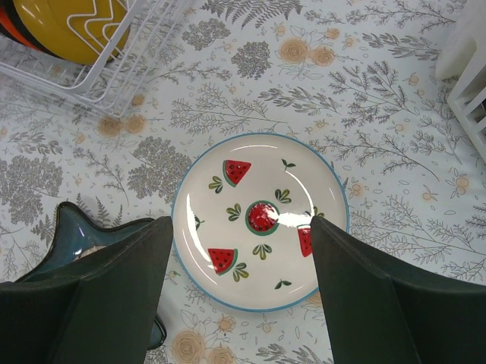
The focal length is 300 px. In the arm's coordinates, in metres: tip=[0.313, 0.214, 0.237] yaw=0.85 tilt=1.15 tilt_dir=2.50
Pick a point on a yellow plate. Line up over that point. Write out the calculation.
Yellow plate: at (44, 17)
Spot straight below the gripper: (276, 248)
Error right in the picture ≈ -0.288 m
Error up in the picture ≈ 0.296 m
Picture right, in the arm's axes = (cos(yaw), sin(yaw)) = (cos(0.85), sin(0.85)) = (0.660, 0.751)
Picture up, in the arm's axes = (-sin(yaw), cos(yaw)) = (-0.751, 0.660)
Move = error right × picture right + error up × picture up = -0.288 × (0.660, 0.751) + 0.296 × (-0.751, 0.660) = (-0.412, -0.021) m
Target = tip + move = (0.313, 0.214) + (-0.412, -0.021) = (-0.099, 0.193) m
Distance to move = √((-0.412)² + (-0.021)²) = 0.413 m
Already lined up (within 0.02 m)? 0.413 ≥ 0.02, so no
